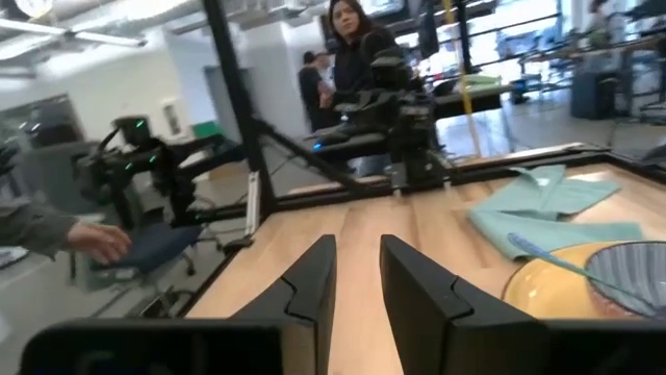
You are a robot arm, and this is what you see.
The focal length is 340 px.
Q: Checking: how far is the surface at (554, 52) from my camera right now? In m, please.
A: 4.799 m
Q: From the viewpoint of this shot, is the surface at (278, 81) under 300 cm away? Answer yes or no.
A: no
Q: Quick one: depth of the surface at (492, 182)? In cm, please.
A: 71.1 cm
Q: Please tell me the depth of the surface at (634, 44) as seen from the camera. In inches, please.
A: 150.2 in
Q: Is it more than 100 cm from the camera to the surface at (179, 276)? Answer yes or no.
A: yes
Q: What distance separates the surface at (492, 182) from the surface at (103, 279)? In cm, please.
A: 184.9 cm
